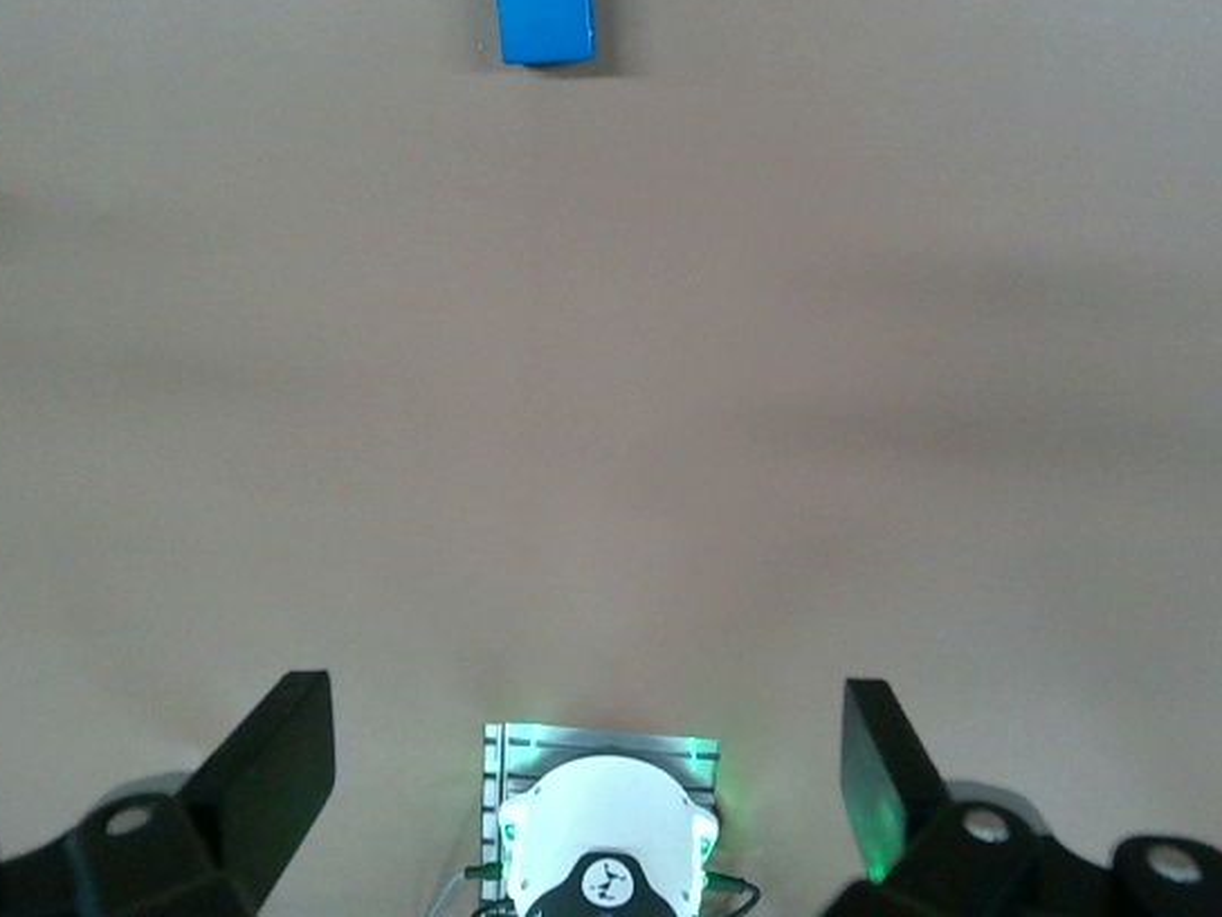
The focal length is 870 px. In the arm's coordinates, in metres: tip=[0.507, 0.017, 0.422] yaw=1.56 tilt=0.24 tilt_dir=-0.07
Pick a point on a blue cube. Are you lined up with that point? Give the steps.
Blue cube: pixel (546, 1)
Spot straight below the gripper: (639, 241)
Error right in the picture ≈ -0.048 m
Error up in the picture ≈ 0.141 m
Picture right, in the arm's axes = (cos(yaw), sin(yaw)) = (cos(1.56), sin(1.56)) = (0.011, 1.000)
Picture up, in the arm's axes = (-sin(yaw), cos(yaw)) = (-1.000, 0.011)
Move = error right × picture right + error up × picture up = -0.048 × (0.011, 1.000) + 0.141 × (-1.000, 0.011) = (-0.142, -0.046) m
Target = tip + move = (0.507, 0.017) + (-0.142, -0.046) = (0.365, -0.029) m
Length of the move = √((-0.142)² + (-0.046)²) = 0.149 m
Lined up (within 0.02 m)? 0.149 ≥ 0.02, so no
